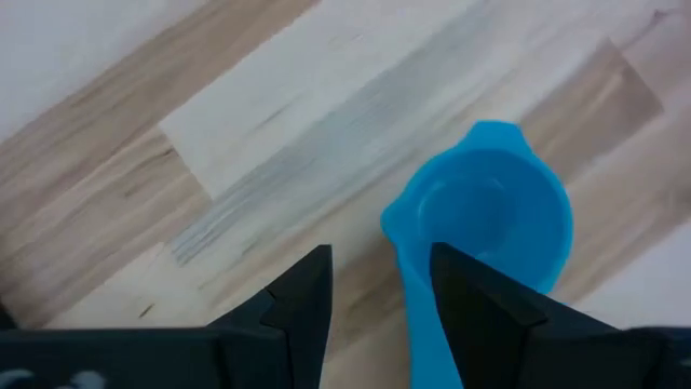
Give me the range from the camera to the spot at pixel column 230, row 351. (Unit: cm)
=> It's 3.7 cm away.
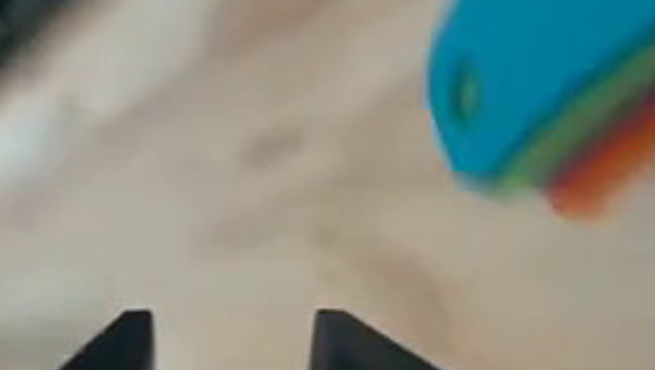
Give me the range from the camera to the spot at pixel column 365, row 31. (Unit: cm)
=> It's 26.8 cm away.
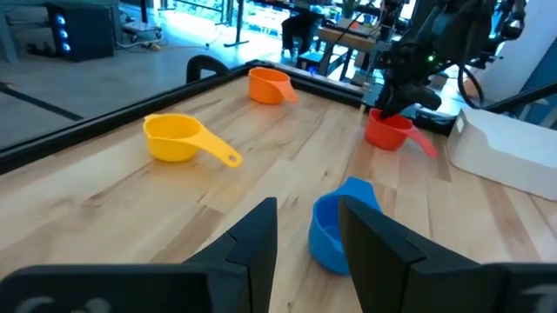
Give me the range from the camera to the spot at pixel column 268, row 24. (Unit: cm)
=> It's 471.0 cm away.
